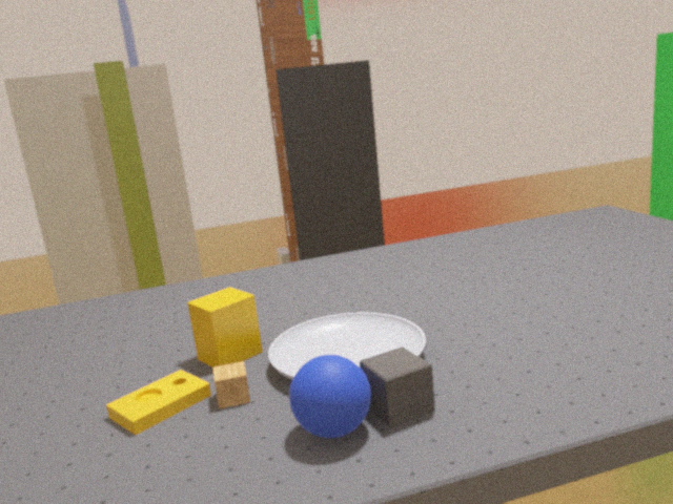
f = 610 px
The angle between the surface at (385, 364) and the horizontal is 0°.
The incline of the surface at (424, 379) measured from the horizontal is 90°.
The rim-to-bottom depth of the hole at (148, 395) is 0.4 centimeters.
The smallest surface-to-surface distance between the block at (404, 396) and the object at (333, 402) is 0.5 centimeters.
